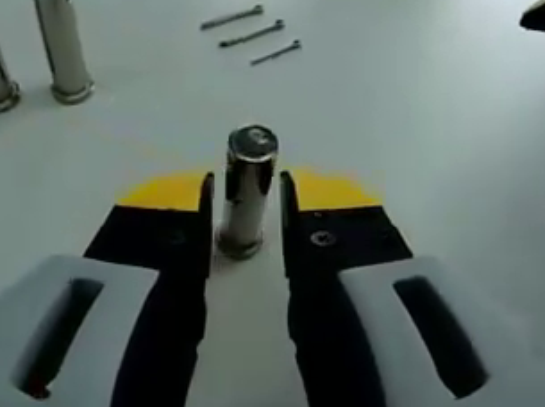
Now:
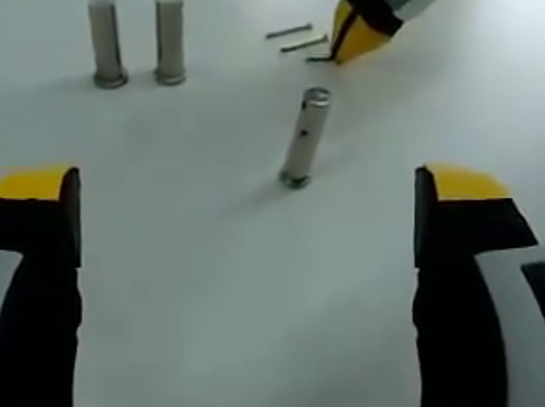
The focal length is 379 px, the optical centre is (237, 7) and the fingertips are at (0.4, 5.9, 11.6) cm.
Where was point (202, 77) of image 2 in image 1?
[114, 88]
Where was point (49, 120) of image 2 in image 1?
out of view
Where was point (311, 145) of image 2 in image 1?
[256, 206]
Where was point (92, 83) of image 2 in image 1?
out of view
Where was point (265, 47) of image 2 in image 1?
[200, 41]
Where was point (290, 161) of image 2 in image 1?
[231, 223]
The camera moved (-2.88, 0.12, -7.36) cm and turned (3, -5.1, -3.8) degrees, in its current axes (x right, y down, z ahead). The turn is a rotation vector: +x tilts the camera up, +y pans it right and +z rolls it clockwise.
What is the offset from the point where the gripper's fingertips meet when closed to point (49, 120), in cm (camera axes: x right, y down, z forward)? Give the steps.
In image 1: out of view, so can't triangulate
Depth by eye ≈ 21.8 cm
Right of the camera ≈ -12.3 cm
Down from the camera ≈ 7.4 cm
Offset = (right, down, depth) − fingertips = (-12.3, 7.4, 21.8) − (0.4, 5.9, 11.6) = (-12.7, 1.5, 10.2) cm
If I closed now, would that point be between the fingertips? no
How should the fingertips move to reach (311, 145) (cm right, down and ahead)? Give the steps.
In image 1: (256, 206)
Lens distortion: large, but it has little effect on this depth
Without the rotation = (256, 206) rotated by (-3, 5.1, 3.8) degrees = (277, 236)
Parallax in y = 236 − 145 = 91 px
Pixels from centre = 236 − 7 = 229 px
Depth = (focal length × move down − pixels from centre × move ahead) ÷ parallax = (379 × 0.12 − 229 × (-7.36)) ÷ 91 = (45.48 − (-1685.44)) ÷ 91 = 1730.92 ÷ 91 = 19.0 cm
Right of the camera ≈ 4.0 cm
Down from the camera ≈ 7.4 cm
Offset = (right, down, depth) − fingertips = (4.0, 7.4, 19.0) − (0.4, 5.9, 11.6) = (3.6, 1.5, 7.4) cm
If I closed now, would that point be between the fingertips? no
